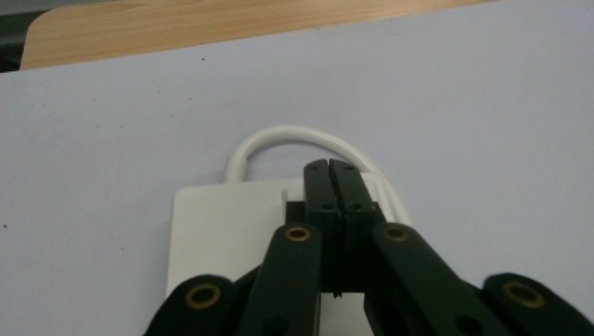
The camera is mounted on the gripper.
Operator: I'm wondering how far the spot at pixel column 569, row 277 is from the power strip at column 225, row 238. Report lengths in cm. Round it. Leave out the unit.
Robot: 15
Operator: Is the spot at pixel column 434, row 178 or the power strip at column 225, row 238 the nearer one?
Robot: power strip at column 225, row 238
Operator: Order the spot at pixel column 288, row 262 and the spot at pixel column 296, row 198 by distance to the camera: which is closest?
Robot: spot at pixel column 288, row 262
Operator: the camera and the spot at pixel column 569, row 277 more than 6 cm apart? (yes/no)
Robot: yes
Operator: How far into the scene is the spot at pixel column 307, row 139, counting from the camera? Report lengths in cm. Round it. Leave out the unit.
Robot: 16
